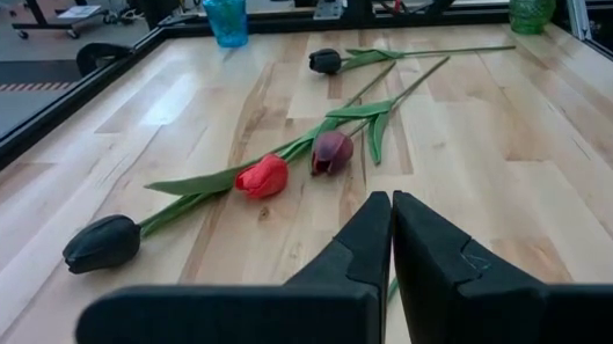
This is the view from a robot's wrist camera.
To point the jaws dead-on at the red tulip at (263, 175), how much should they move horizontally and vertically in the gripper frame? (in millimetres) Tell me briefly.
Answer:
Shift 88 mm left and 78 mm down.
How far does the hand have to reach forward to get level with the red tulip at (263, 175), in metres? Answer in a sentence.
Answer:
Along the gripper's pointing direction, the red tulip at (263, 175) lies ahead of the fingertips by 0.188 m.
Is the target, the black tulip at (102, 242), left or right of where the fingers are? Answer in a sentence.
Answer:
Relative to my fingers, the black tulip at (102, 242) is on my left.
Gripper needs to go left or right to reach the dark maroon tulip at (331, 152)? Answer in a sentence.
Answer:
Measured against the claw, the dark maroon tulip at (331, 152) lies left.
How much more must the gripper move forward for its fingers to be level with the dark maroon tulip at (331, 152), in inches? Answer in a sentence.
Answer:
To be level with the dark maroon tulip at (331, 152), the gripper must still advance 8.6 in.
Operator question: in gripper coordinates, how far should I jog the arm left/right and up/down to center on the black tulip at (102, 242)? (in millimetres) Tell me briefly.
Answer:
You'd move 183 mm left and 95 mm down.
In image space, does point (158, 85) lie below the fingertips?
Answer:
No.
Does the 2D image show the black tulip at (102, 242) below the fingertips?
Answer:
Yes.
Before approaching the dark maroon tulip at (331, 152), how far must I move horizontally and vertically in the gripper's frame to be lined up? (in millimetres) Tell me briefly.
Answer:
Move the gripper 33 mm left and 70 mm down.
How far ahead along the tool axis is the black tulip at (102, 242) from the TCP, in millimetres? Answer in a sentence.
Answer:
Only counting the approach direction, the black tulip at (102, 242) is forward of the fingertip plane by 116 mm.
